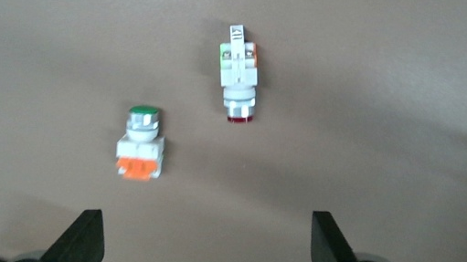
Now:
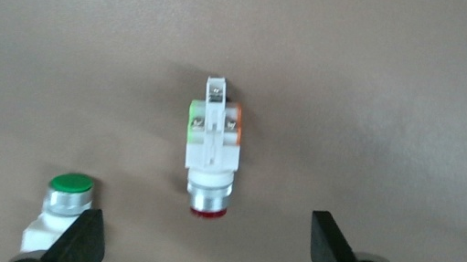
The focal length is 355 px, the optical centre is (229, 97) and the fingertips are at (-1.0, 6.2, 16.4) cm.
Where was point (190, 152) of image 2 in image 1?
[223, 76]
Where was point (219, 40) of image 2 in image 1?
out of view
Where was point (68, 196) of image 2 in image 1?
[143, 116]
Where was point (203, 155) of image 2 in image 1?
[232, 76]
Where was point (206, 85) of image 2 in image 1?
[230, 30]
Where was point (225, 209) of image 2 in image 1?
[252, 116]
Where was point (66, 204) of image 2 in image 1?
[142, 122]
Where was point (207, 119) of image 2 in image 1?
[233, 51]
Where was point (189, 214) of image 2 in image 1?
[227, 123]
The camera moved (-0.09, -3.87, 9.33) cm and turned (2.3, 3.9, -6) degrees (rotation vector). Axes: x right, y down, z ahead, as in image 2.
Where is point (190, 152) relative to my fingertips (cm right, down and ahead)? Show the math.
Same point in image 1: (223, 76)
Lens distortion: small
Without the rotation = (223, 76) rotated by (-2.3, -3.9, 6) degrees = (200, 88)
Shift in y = 88 − 152 = -64 px
Pixels from centre = 88 − 97 = -9 px
Depth = (focal length × move down − pixels from centre × move ahead) ÷ shift = (355 × (-3.87) − (-9) × 9.33) ÷ (-64) = (-1373.85 − (-83.97)) ÷ (-64) = -1289.88 ÷ (-64) = 20.2 cm
Right of the camera = (x − centre x) × depth ÷ focal length = (190 − 229) × 20.2 ÷ 355 = -2.2 cm
Down from the camera = (y − centre y) × depth ÷ focal length = (152 − 97) × 20.2 ÷ 355 = 3.1 cm
From the fingertips = (right, down, depth) − fingertips = (-2.2, 3.1, 20.2) − (-1.0, 6.2, 16.4) = (-1.2, -3.1, 3.8) cm
Would closing now pinch that exact spot? no
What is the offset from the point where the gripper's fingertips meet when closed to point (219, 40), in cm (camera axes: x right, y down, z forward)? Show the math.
Same point in image 1: out of view, so can't triangulate
Depth by eye ≈ 22.5 cm
Right of the camera = (x − centre x) × depth ÷ focal length = (219 − 229) × 22.5 ÷ 355 = -0.6 cm
Down from the camera = (y − centre y) × depth ÷ focal length = (40 − 97) × 22.5 ÷ 355 = -3.6 cm
From the fingertips = (right, down, depth) − fingertips = (-0.6, -3.6, 22.5) − (-1.0, 6.2, 16.4) = (0.4, -9.8, 6.1) cm
Would closing now pinch that exact spot? no
